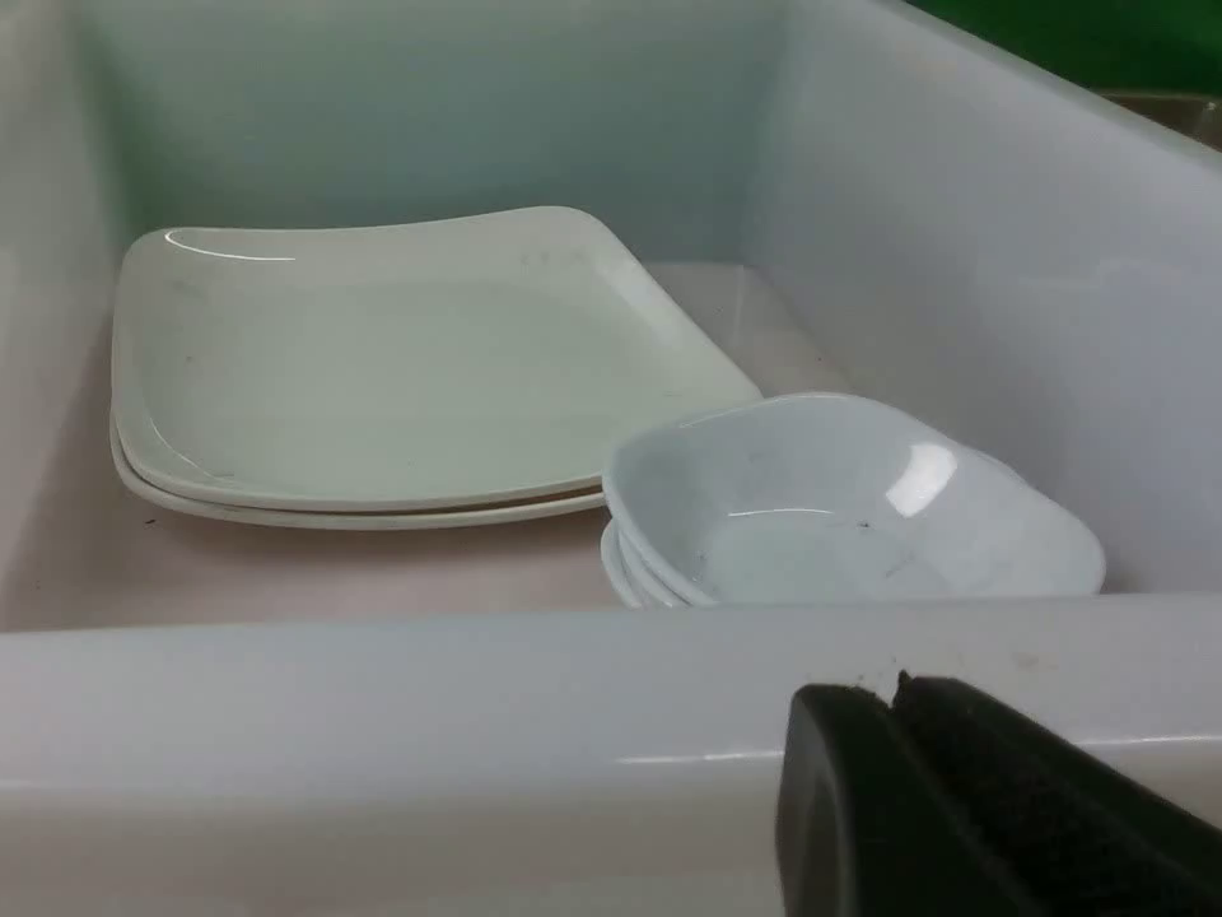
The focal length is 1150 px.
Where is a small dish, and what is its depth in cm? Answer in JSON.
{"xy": [796, 498], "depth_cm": 37.0}
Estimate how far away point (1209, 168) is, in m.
0.302
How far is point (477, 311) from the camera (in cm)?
52.4
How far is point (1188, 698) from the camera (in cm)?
14.0
